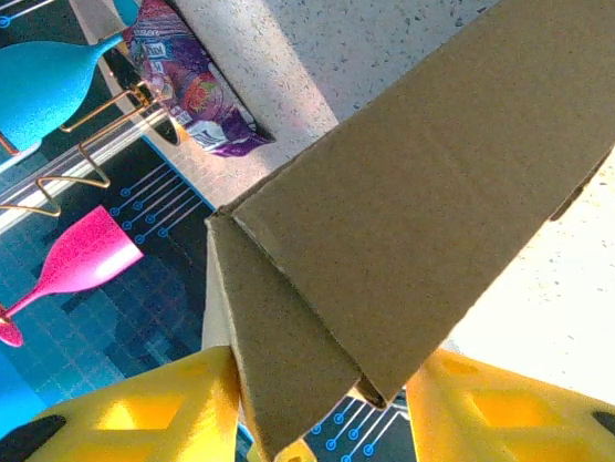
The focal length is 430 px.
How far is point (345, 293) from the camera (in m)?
0.077
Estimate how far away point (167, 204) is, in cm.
84.0
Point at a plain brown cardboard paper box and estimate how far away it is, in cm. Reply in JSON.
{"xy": [347, 264], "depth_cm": 7.8}
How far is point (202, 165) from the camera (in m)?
0.634
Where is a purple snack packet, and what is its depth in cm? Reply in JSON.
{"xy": [176, 65], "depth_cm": 36.1}
